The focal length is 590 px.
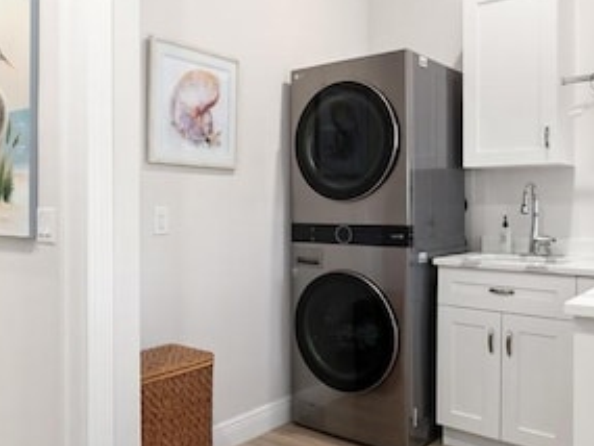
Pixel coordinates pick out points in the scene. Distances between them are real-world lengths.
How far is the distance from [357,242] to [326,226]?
0.20m

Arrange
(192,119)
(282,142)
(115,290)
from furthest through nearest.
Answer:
(282,142) → (192,119) → (115,290)

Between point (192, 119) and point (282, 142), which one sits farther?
point (282, 142)

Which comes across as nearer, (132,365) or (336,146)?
(132,365)

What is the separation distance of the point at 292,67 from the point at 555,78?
1271 mm

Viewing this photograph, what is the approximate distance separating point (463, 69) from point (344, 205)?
92 centimetres

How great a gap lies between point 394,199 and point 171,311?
3.60 feet

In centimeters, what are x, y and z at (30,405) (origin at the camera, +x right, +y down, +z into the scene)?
(-92, 63, 200)

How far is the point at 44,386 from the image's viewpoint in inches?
76.2

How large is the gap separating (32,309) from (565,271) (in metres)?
2.03

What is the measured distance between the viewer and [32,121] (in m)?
2.00

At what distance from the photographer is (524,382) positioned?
2525mm

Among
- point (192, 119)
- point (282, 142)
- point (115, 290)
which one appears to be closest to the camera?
point (115, 290)

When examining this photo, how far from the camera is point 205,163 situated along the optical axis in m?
2.63

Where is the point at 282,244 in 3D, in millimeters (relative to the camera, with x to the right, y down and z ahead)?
(-82, 116, 3086)

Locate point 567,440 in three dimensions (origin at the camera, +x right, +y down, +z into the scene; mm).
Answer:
(1087, 879, 2413)

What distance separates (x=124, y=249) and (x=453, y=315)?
1608mm

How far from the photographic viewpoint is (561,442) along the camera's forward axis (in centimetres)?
243

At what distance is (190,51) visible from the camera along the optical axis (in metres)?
2.57

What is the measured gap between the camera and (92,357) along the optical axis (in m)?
1.66

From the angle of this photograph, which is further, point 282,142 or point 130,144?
point 282,142

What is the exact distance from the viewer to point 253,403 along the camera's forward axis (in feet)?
9.51

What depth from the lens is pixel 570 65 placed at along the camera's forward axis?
2.92 metres
